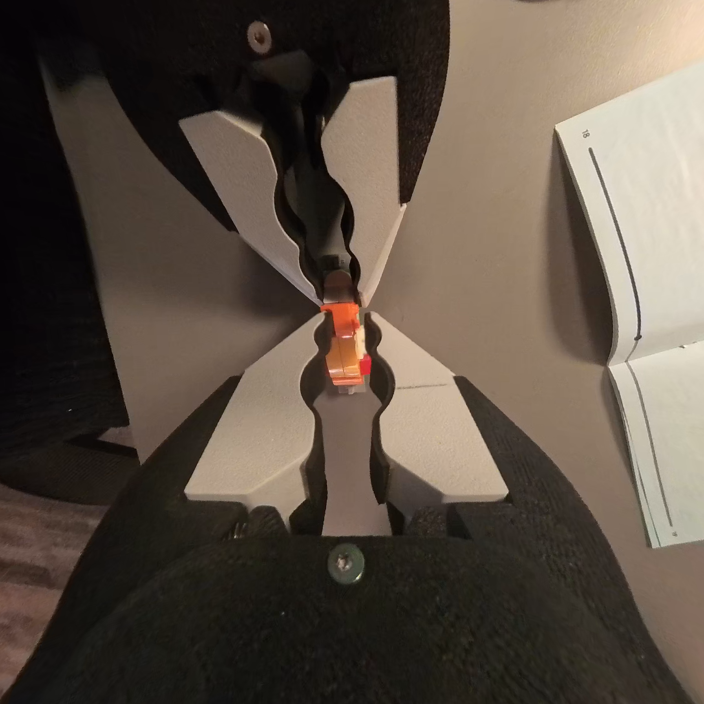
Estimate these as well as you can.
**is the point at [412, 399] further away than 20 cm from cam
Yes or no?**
no

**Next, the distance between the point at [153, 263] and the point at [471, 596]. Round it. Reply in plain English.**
Straight-line distance, the point at [153, 263] to the point at [471, 596]: 22 cm.

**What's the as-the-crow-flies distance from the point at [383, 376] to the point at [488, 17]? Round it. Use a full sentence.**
In the real scene, the point at [383, 376] and the point at [488, 17] are separated by 16 cm, point to point.

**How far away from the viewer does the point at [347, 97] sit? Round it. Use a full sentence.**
The distance between the lens and the point at [347, 97] is 9 cm.

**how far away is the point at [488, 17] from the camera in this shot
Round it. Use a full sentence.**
The distance between the lens and the point at [488, 17] is 13 cm.

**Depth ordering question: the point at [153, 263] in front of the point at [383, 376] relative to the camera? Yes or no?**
no

